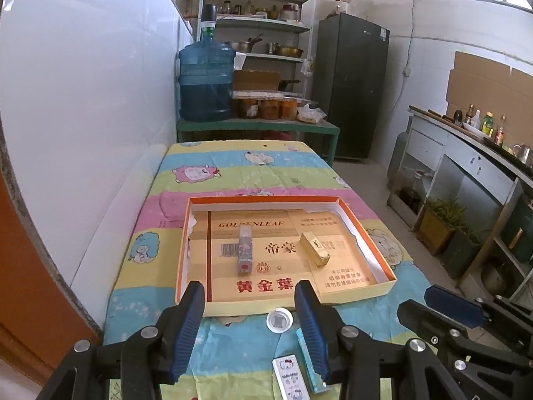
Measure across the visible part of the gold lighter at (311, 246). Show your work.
Actual span: about 6.4 cm
Edges: (301, 233), (325, 265)
Apparent span = sqrt((325 - 301)^2 + (265 - 233)^2) = 40 px
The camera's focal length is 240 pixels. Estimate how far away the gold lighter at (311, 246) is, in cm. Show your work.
Distance = focal length * actual span / apparent span = 240 * 6.4 / 40 = 38.4 cm
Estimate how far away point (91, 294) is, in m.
0.235
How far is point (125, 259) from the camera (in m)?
0.334
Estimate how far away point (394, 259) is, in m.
0.369
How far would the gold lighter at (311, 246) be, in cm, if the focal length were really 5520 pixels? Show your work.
Distance = focal length * actual span / apparent span = 5520 * 6.4 / 40 = 883.2 cm
